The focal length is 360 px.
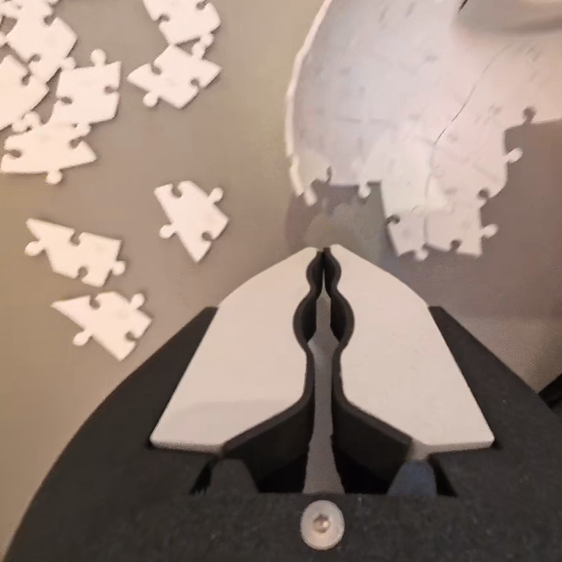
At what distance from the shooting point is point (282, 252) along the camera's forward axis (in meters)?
0.186

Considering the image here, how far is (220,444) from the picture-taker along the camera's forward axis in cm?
6.5

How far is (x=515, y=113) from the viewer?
6.02 inches

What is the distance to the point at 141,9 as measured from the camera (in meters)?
0.188

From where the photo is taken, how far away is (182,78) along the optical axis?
0.185m

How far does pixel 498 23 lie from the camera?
0.118 metres

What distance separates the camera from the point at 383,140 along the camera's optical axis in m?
0.176

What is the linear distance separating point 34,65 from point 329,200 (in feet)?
0.506

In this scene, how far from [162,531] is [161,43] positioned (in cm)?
20.9

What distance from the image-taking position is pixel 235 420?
0.069m

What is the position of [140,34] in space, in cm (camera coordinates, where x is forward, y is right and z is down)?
(18.8, -6.7, -12.3)

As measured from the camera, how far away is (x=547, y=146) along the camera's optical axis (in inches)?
7.07

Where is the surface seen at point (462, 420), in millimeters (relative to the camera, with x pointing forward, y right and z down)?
(63, 34, 26)

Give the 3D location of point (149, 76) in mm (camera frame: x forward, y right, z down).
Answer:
(186, -62, -101)
